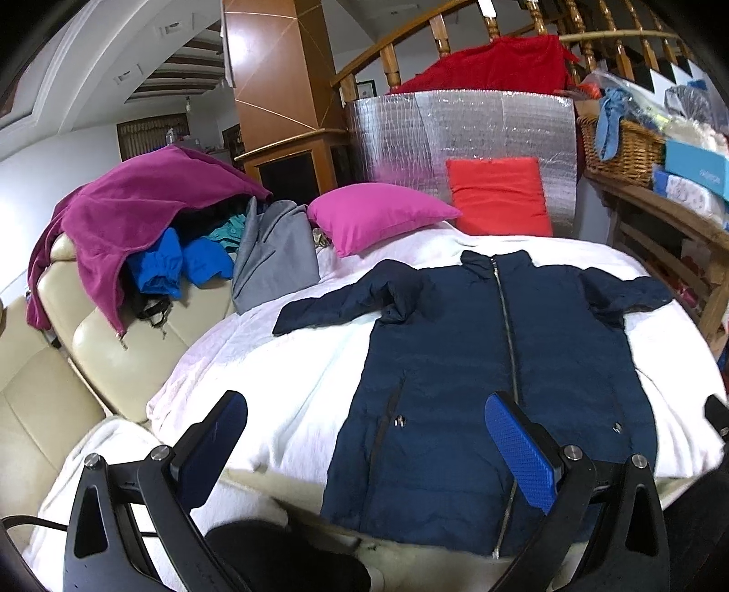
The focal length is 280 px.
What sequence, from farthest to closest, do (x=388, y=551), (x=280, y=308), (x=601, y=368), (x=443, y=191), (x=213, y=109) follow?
(x=213, y=109) > (x=443, y=191) > (x=280, y=308) > (x=388, y=551) > (x=601, y=368)

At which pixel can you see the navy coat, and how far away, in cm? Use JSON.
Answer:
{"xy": [479, 387], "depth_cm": 37.3}

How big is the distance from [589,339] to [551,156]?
1.012 m

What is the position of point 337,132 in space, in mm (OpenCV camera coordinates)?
(-118, -797, 1044)

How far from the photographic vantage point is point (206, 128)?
11.970 feet

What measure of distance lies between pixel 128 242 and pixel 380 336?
60.2 cm

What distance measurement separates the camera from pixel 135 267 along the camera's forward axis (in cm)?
46.1

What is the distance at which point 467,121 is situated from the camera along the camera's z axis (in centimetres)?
95.9

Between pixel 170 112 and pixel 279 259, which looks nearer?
pixel 279 259

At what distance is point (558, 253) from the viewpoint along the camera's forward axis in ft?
2.357

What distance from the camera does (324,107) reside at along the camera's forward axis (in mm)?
987

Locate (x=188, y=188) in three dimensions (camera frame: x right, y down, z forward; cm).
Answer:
(-49.7, -35.2, 62.0)

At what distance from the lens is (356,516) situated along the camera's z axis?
0.293 m

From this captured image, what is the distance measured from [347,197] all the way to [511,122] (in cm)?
85.4

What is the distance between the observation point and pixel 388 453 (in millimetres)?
323

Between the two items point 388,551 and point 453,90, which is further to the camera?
point 453,90

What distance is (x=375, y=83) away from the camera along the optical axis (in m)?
3.490

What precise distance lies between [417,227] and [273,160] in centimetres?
74.3
